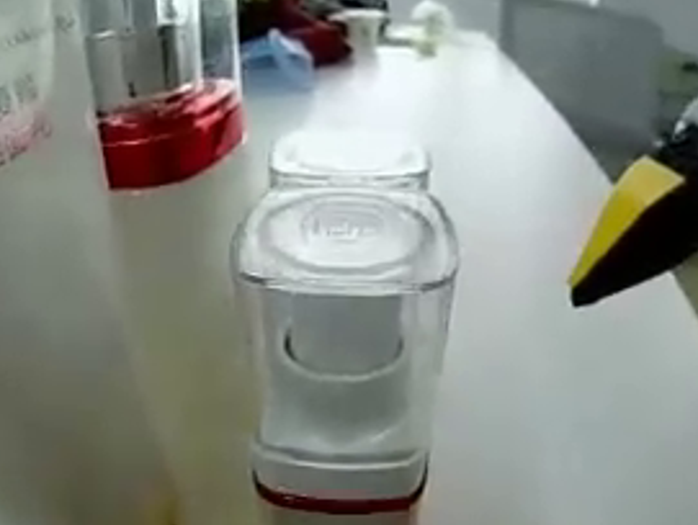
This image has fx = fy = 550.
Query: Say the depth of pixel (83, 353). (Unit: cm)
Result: Approximately 6.6 cm.
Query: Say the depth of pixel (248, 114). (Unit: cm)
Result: Approximately 58.9 cm.
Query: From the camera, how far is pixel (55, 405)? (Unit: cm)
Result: Approximately 6.1 cm.
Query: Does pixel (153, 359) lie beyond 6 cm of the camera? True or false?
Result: True.
